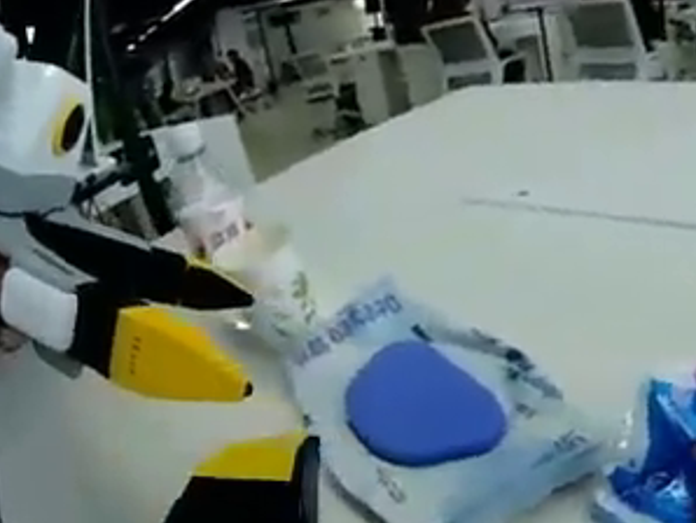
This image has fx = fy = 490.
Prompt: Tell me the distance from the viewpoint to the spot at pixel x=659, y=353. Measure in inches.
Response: Around 9.5 in

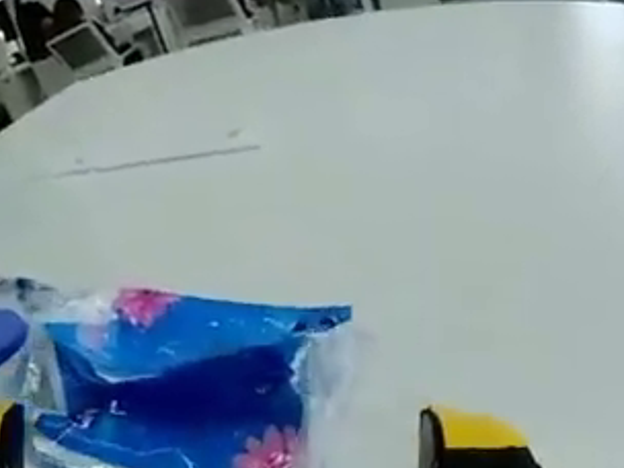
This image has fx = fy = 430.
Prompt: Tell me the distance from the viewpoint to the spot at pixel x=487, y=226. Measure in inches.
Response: Around 9.1 in

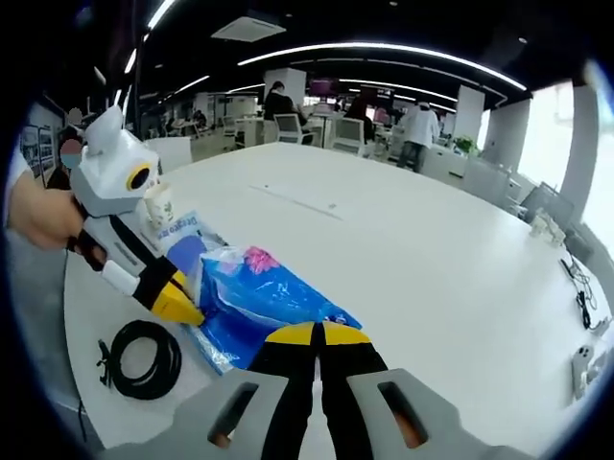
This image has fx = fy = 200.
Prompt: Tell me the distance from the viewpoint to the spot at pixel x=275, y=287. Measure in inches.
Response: Around 6.3 in

